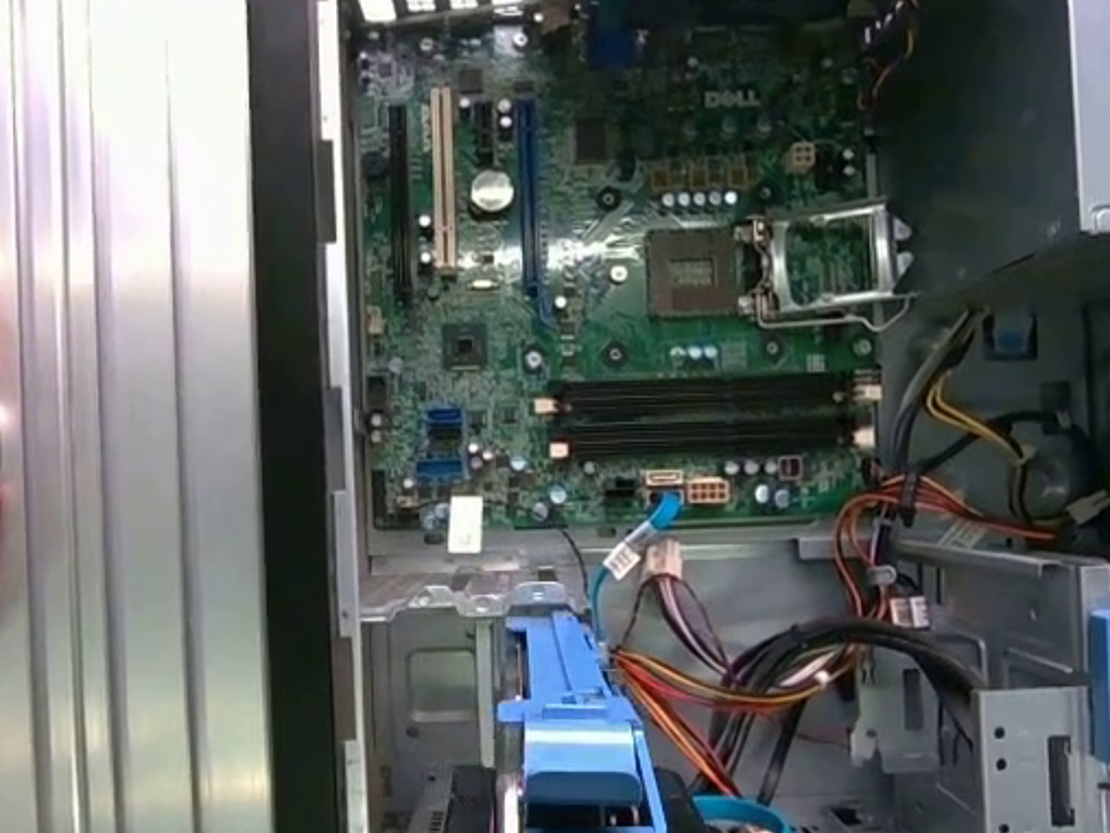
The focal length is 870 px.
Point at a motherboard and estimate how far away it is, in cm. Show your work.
Position in the image: (621, 230)
Edge pixels: (613, 34), (623, 519)
Size in the image = √((623 - 613)² + (519 - 34)²) = 485 px
Physical size ≈ 22.9 cm
Depth = focal length · physical size / size in the image = 870 · 22.9 / 485 = 41.1 cm
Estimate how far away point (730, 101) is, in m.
0.41
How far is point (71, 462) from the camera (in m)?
0.43
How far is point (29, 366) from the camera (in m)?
0.43
